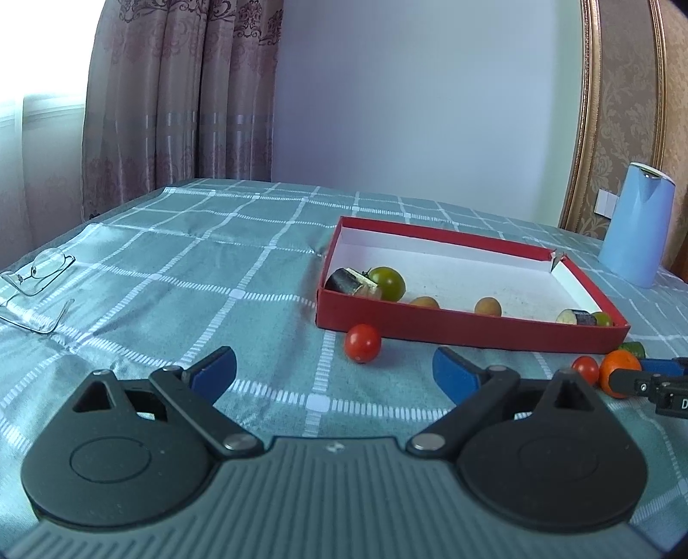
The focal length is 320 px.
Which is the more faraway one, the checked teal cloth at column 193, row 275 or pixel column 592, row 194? pixel column 592, row 194
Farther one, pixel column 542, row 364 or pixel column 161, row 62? pixel column 161, row 62
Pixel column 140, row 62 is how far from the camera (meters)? 0.631
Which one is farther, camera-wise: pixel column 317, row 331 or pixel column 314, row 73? pixel column 314, row 73
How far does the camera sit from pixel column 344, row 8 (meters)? 0.973
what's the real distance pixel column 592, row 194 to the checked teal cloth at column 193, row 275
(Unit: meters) 1.208
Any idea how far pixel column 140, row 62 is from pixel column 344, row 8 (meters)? 0.830
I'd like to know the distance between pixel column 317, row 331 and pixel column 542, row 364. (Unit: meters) 0.188
